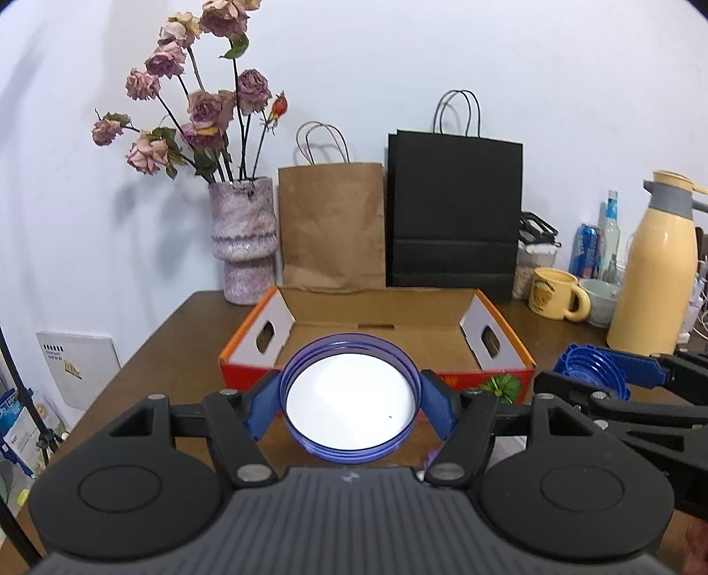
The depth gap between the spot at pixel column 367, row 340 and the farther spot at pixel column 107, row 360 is 634 millimeters.
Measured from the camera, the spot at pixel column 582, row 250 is 677 millimeters away.
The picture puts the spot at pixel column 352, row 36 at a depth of 533 millimeters.
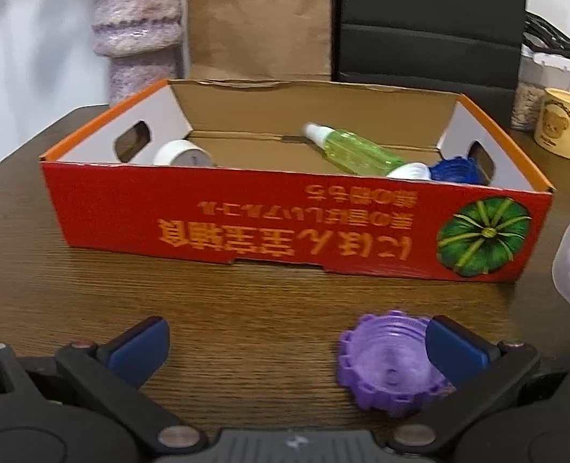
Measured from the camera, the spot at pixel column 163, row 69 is 518 millimeters away.
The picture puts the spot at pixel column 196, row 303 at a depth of 229 millimeters.
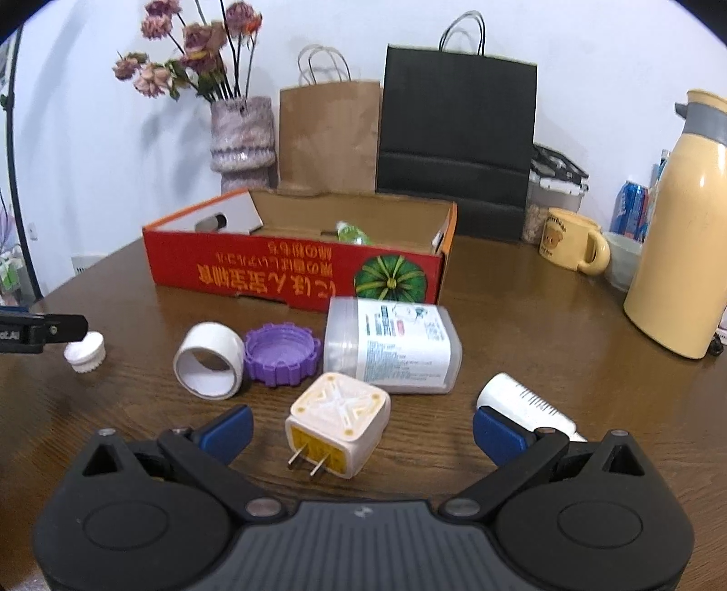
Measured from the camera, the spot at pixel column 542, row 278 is 409 millimeters away.
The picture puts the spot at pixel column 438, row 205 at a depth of 433 millimeters.
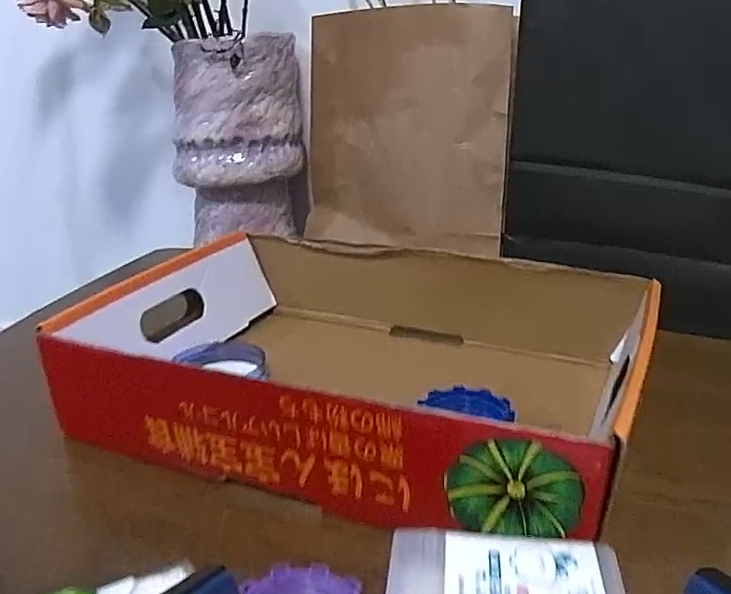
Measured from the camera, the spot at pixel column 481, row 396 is 381 millimeters away.
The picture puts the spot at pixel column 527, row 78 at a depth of 529 millimeters.
